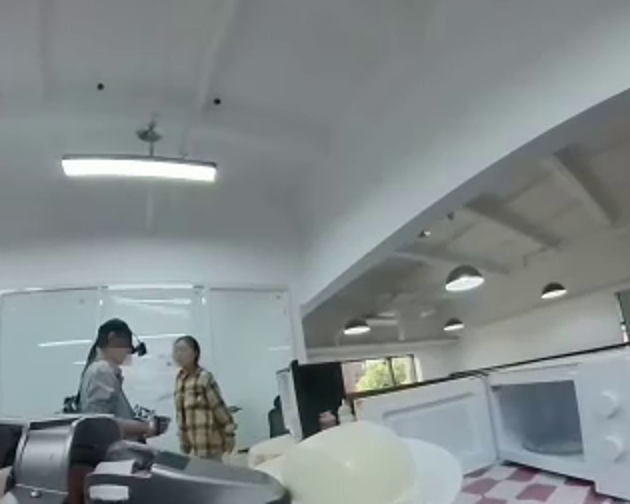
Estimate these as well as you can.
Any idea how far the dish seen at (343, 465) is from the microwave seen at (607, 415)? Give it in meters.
~0.455 m
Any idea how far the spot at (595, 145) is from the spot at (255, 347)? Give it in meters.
~4.907 m
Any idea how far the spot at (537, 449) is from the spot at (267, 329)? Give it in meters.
~3.293 m
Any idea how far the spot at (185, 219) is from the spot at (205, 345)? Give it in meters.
~1.443 m
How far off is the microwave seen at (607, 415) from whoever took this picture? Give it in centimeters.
That's 27.1 cm.
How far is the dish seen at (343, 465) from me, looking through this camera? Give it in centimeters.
15.6 cm, roughly.
